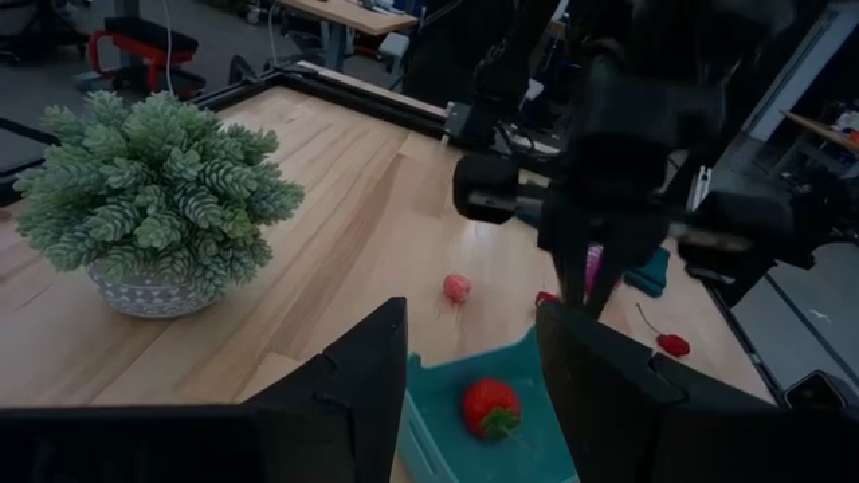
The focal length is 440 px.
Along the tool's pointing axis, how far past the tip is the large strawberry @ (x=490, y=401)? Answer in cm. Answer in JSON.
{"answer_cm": 14}
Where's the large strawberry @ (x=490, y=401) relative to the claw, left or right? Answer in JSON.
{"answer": "right"}
